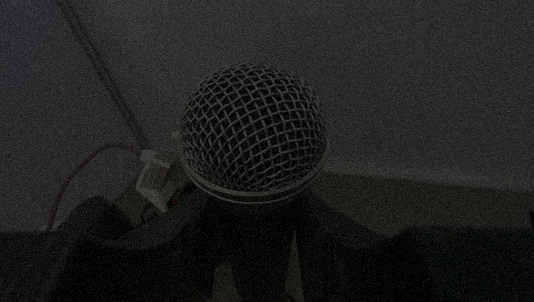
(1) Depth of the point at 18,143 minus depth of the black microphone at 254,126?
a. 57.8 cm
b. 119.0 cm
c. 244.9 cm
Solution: a. 57.8 cm
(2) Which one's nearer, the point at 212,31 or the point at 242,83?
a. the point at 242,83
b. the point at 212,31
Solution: a. the point at 242,83
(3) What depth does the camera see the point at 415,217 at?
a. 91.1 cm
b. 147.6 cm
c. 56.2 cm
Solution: c. 56.2 cm
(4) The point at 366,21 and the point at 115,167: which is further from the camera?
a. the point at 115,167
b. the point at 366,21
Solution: a. the point at 115,167
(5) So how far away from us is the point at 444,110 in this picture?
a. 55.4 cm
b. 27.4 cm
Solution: a. 55.4 cm
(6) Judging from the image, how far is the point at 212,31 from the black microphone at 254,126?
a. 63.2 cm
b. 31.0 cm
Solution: a. 63.2 cm
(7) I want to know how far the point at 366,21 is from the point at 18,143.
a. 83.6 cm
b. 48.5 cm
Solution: a. 83.6 cm
